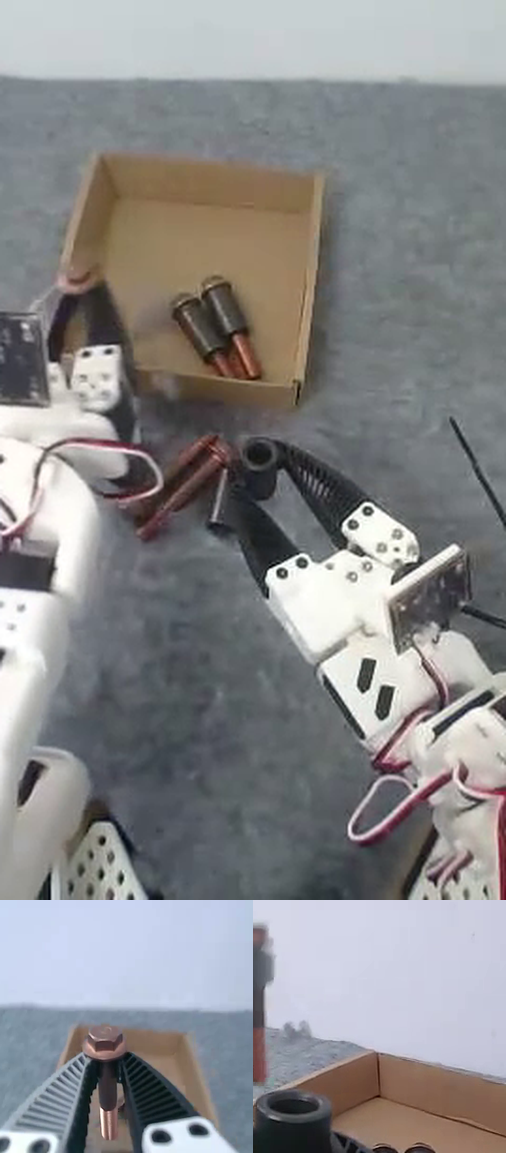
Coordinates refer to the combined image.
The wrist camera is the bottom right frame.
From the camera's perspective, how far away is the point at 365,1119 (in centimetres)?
34.5

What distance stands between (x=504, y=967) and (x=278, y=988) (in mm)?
249

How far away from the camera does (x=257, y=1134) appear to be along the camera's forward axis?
11.1 centimetres

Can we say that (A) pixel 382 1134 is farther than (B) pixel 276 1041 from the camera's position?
No

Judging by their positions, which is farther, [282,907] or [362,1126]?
[282,907]

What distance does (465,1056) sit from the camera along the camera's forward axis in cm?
45.6

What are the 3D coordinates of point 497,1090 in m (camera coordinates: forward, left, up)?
(0.328, -0.078, -0.043)

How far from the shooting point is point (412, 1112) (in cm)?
35.9

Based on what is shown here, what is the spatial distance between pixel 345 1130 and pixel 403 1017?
17.5cm

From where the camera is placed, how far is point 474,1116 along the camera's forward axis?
1.116ft

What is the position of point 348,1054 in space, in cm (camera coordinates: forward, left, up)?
(47.6, 3.1, -2.8)

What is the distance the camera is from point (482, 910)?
41.8cm

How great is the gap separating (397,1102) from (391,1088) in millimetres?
12

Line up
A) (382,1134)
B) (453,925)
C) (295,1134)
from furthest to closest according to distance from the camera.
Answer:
(453,925), (382,1134), (295,1134)

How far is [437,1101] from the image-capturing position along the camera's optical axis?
35.4 centimetres

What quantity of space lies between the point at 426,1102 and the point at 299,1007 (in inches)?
8.86

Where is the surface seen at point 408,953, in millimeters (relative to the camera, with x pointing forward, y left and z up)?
(456, -27, 69)

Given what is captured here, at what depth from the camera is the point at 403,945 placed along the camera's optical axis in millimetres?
456

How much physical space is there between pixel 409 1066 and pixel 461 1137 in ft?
0.213

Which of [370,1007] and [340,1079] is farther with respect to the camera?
[370,1007]

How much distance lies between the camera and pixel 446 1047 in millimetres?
462

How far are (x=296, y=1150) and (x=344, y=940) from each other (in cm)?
39.3

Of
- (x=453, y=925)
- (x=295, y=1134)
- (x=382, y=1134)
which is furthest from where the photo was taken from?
(x=453, y=925)
